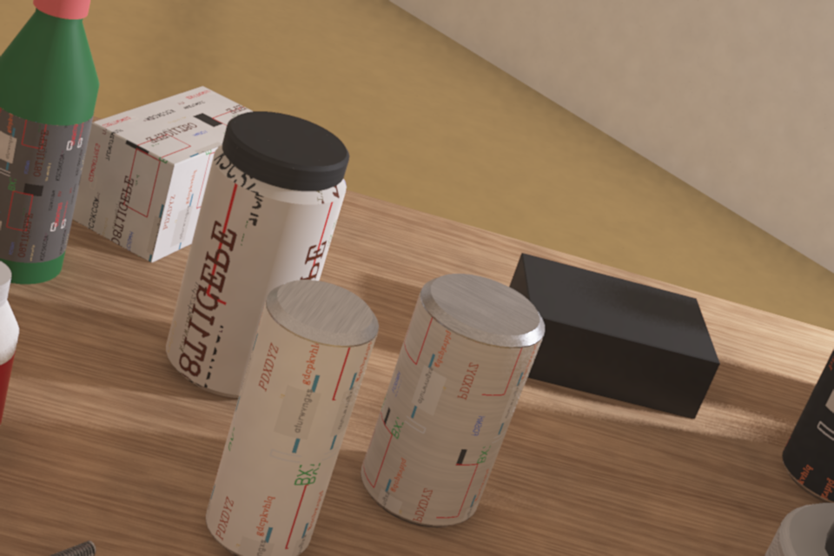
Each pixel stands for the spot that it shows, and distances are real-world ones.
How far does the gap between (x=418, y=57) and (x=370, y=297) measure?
2.98 meters

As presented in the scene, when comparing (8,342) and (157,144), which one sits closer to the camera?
(8,342)

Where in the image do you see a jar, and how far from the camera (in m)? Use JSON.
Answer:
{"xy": [254, 239], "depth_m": 0.779}

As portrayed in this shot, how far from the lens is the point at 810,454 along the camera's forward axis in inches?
36.03

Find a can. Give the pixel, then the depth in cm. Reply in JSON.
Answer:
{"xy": [451, 399], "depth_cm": 73.8}

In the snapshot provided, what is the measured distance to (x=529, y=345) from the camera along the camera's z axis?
73.4 cm

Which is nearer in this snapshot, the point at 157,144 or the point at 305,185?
the point at 305,185

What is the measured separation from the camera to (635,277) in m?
1.13

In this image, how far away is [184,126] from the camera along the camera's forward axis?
958 mm

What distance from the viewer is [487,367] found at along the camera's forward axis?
0.73 meters

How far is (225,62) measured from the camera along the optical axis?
3470mm

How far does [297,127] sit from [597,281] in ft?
0.91

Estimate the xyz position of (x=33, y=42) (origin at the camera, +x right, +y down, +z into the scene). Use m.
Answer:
(-0.210, -0.129, 0.813)

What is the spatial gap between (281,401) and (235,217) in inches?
5.62

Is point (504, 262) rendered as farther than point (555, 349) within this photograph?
Yes

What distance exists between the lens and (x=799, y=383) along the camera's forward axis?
3.459 feet

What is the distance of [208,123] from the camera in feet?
3.19

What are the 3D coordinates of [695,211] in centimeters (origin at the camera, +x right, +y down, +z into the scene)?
(66.0, -15.8, 351.4)

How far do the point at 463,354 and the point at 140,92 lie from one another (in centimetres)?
256.5
